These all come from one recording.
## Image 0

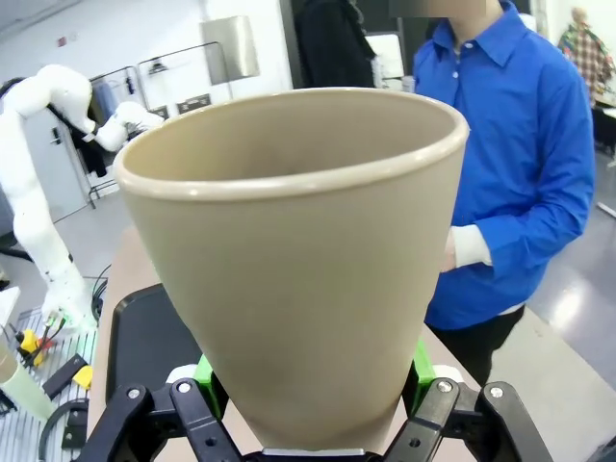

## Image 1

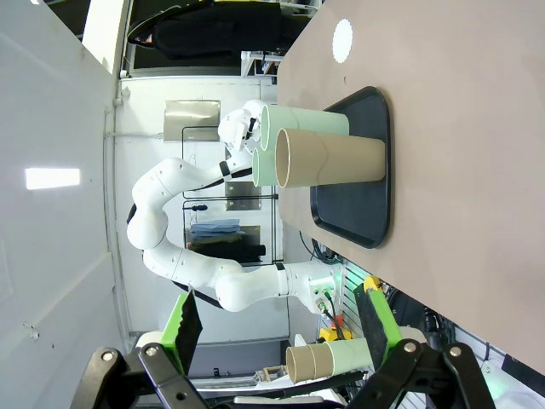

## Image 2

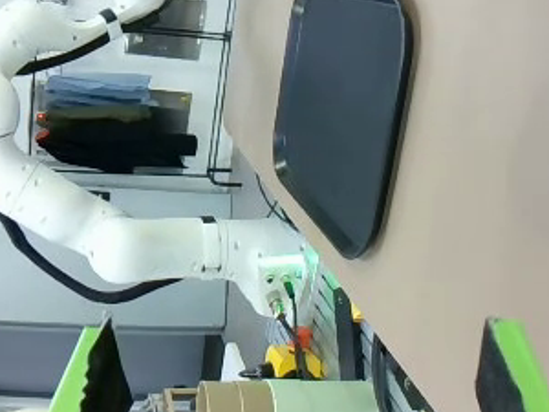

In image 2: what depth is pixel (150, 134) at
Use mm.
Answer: approx. 4550 millimeters
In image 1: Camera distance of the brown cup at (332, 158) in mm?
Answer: approx. 412 millimeters
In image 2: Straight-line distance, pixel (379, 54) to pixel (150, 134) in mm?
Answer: approx. 4065 millimeters
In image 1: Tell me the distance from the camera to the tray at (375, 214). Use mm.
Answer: approx. 484 millimeters
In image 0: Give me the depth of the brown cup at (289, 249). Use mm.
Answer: approx. 59 millimeters
